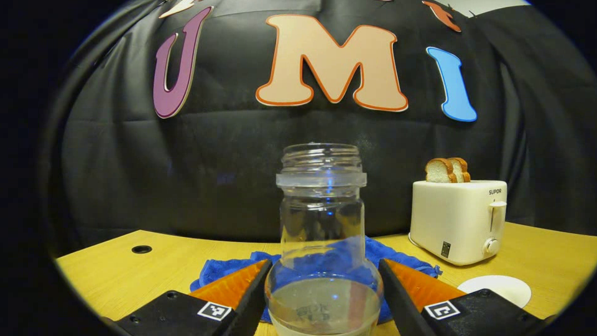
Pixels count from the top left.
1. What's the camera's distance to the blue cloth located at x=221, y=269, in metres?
Around 0.337 m
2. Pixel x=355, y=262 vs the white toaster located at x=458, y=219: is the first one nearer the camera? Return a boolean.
True
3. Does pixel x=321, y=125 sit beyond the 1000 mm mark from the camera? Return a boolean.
False
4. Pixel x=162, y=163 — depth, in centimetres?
Around 48.4 cm
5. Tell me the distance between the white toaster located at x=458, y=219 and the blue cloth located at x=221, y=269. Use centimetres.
Around 47.4 cm
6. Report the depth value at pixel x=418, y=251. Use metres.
Around 0.359 m
